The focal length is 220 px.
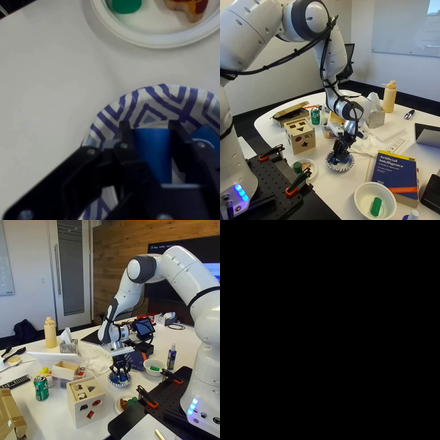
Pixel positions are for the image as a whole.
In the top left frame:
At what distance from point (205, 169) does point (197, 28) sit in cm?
16.0

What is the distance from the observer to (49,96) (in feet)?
0.773

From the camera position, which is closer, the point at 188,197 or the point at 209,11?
the point at 188,197

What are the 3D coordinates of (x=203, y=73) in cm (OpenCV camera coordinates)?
(9.1, -3.5, 22.0)

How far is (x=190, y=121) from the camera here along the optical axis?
0.197 m

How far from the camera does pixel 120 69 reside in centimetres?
23.1

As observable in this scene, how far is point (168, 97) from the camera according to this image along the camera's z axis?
7.30 inches

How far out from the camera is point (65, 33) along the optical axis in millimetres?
247

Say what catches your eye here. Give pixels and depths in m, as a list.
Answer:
- white plate [164, 41]: 0.218 m
- blue-and-white patterned bowl [167, 104]: 0.191 m
- blue block [154, 146]: 0.150 m

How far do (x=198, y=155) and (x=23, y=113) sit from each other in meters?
0.183

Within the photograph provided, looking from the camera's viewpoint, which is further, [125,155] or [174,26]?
[174,26]

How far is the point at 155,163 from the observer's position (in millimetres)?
148

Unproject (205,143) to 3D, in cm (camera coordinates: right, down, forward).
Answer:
(5.4, 1.9, 12.8)

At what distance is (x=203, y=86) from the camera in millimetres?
218

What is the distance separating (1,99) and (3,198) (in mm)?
102

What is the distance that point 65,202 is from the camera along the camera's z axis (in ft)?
0.293

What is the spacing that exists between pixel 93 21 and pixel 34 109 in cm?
11.5

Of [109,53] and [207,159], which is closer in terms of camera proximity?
[207,159]
